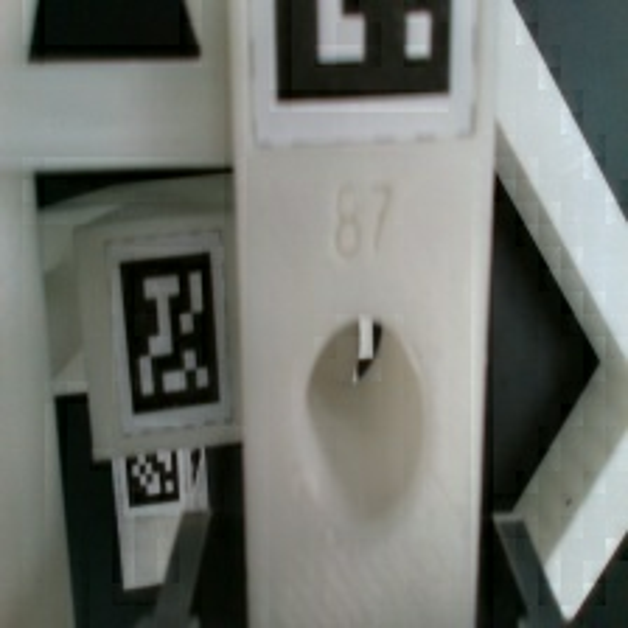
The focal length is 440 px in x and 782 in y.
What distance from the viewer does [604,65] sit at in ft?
0.64

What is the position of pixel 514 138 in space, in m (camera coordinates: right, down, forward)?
(0.074, -0.036, 0.168)

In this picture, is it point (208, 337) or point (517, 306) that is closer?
point (208, 337)

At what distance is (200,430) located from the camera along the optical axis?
0.10 meters

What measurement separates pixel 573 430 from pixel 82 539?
0.773 feet

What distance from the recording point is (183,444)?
0.345ft

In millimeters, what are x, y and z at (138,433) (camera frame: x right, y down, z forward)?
(-42, 16, 105)

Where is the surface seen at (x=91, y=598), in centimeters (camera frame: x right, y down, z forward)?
(-11.1, 7.9, 21.7)

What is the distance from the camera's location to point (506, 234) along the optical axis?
0.668ft

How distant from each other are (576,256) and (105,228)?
0.17m

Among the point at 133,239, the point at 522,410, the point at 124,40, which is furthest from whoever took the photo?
the point at 522,410

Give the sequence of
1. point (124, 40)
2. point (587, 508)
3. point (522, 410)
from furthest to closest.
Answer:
point (522, 410)
point (587, 508)
point (124, 40)

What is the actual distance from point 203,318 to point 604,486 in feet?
0.58

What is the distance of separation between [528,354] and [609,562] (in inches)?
3.06

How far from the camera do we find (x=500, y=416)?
21.4 cm

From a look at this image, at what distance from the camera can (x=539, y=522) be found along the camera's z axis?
8.07 inches

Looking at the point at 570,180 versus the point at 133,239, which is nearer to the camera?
the point at 133,239

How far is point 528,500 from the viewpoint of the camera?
21.6 centimetres

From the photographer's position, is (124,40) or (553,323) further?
(553,323)

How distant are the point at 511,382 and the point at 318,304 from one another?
180 millimetres

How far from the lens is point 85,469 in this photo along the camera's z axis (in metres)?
0.21

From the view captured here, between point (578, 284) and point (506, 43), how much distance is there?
0.218ft

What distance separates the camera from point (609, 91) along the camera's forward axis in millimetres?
196
